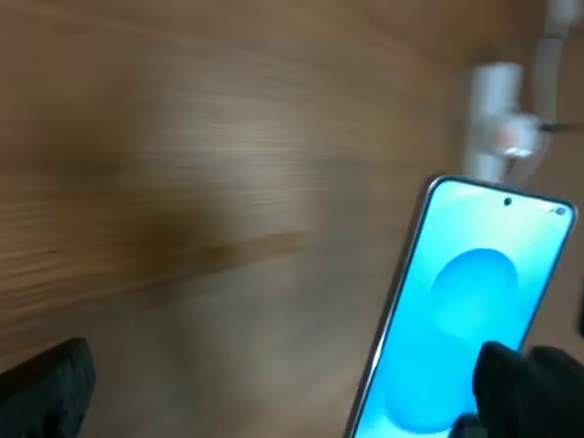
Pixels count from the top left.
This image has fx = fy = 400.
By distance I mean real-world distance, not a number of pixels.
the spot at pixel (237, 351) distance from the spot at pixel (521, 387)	7.5 inches
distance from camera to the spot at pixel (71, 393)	3.4 inches
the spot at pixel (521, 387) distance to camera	3.0 inches
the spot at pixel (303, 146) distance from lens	9.9 inches
